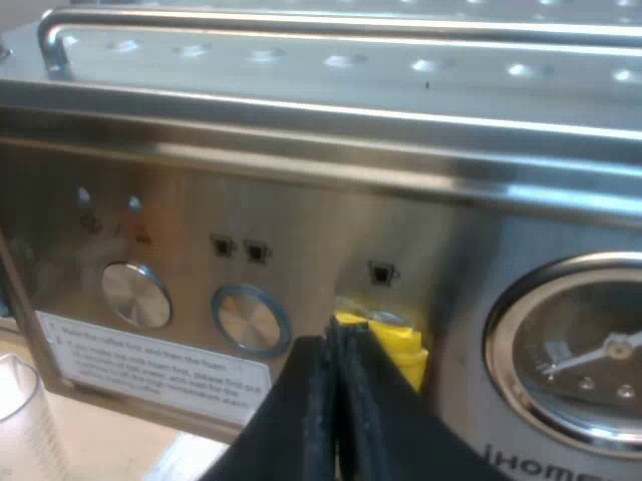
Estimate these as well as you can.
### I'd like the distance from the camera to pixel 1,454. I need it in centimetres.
40.0

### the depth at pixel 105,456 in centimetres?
45.1

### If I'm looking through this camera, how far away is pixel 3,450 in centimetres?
40.2

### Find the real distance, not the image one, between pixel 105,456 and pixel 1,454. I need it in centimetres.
7.3

